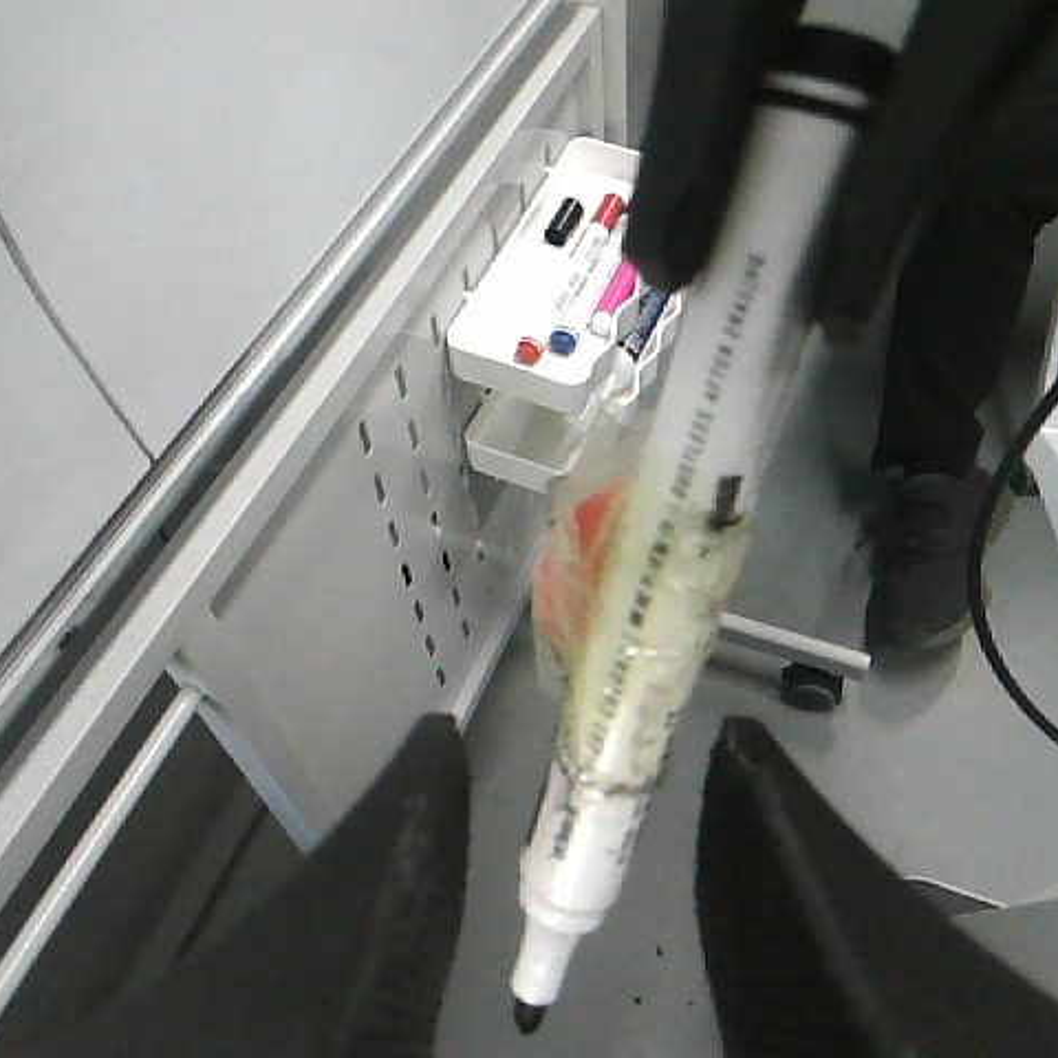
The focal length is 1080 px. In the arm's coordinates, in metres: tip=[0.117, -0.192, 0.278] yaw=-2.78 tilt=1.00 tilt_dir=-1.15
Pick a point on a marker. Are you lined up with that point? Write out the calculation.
Marker: pixel (686, 508)
Going straight down, the gripper lands at: (598, 900)
Error right in the image ≈ 0.012 m
Error up in the image ≈ 0.031 m
Image right, in the arm's axes = (cos(yaw), sin(yaw)) = (cos(-2.78), sin(-2.78)) = (-0.935, -0.354)
Image up, in the arm's axes = (-sin(yaw), cos(yaw)) = (0.354, -0.935)
Move = error right × image right + error up × image up = 0.012 × (-0.935, -0.354) + 0.031 × (0.354, -0.935) = (0.000, -0.033) m
Target = tip + move = (0.117, -0.192) + (0.000, -0.033) = (0.117, -0.225) m
Length of the move = √(0.000² + (-0.033)²) = 0.033 m
Lined up (within 0.02 m)? 0.033 ≥ 0.02, so no
